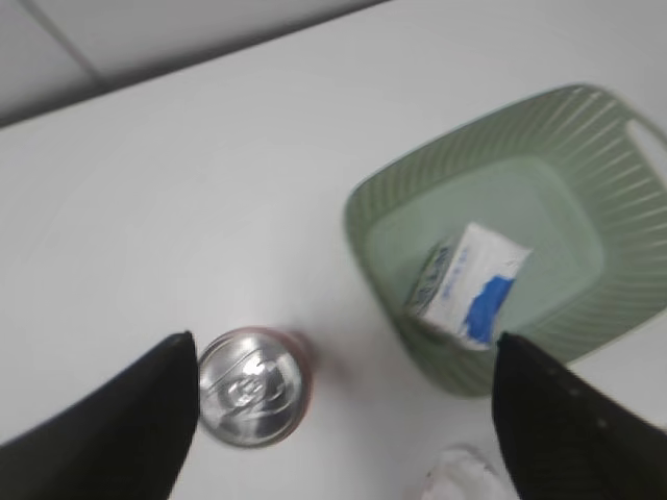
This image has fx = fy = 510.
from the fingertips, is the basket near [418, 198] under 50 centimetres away Yes
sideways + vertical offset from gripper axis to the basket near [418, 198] Right: 6.7 centimetres; down: 5.5 centimetres
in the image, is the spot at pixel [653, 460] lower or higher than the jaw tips Lower
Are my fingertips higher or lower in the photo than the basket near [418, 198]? Lower
